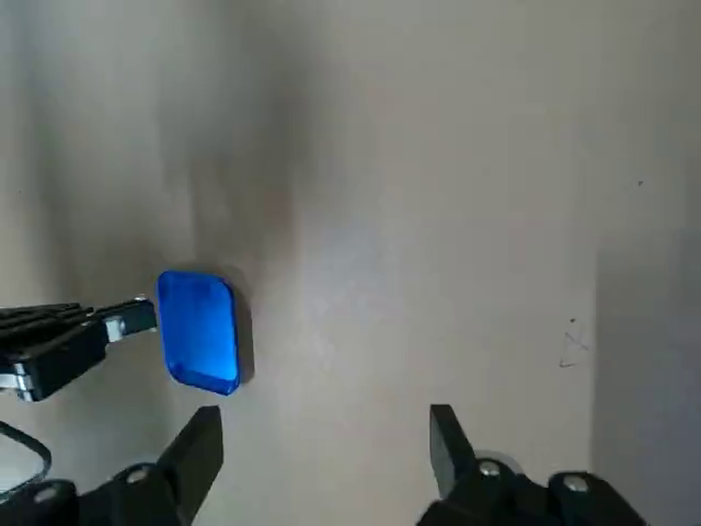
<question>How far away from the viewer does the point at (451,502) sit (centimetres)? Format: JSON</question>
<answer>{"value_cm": 8.3}</answer>
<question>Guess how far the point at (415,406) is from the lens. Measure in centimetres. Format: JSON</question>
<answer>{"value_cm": 30.2}</answer>
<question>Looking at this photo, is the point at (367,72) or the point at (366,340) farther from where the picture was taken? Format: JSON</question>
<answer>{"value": "point at (366,340)"}</answer>
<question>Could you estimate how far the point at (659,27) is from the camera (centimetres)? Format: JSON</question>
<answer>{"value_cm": 20.1}</answer>
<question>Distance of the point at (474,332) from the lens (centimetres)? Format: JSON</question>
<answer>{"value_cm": 27.1}</answer>
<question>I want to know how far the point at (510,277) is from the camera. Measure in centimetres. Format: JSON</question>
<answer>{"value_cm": 25.5}</answer>
